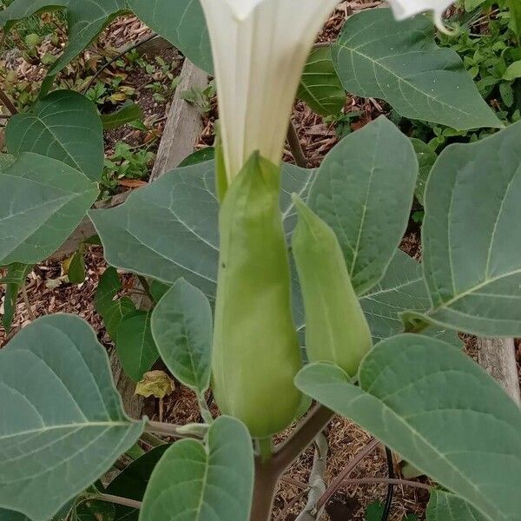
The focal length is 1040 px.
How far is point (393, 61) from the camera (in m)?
0.52
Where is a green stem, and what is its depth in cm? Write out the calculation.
Pixel: (116, 500)
Endpoints: (89, 496), (141, 504)
Size in the image = √((141 − 89)² + (504 − 496)²) = 53 px
Real size ≈ 2.2 cm
Depth = focal length × real size / size in the image = 1040 × 2.2 / 53 = 43.2 cm
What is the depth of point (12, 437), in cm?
33.6
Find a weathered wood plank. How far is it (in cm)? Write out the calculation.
Pixel: (181, 123)
Endpoints: (154, 180), (197, 67)
Size in the image = √((197 − 154)² + (180 − 67)²) = 121 px
Real size ≈ 10.3 cm
Depth = focal length × real size / size in the image = 1040 × 10.3 / 121 = 88.5 cm
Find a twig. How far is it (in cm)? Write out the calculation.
Pixel: (387, 482)
Endpoints: (344, 480), (431, 487)
Size in the image = √((431 − 344)² + (487 − 480)²) = 87 px
Real size ≈ 4.6 cm
Depth = focal length × real size / size in the image = 1040 × 4.6 / 87 = 55.0 cm
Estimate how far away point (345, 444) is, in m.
0.69
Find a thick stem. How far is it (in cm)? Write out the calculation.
Pixel: (301, 437)
Endpoints: (275, 467), (327, 408)
Size in the image = √((327 − 275)² + (467 − 408)²) = 79 px
Real size ≈ 2.6 cm
Depth = focal length × real size / size in the image = 1040 × 2.6 / 79 = 34.2 cm
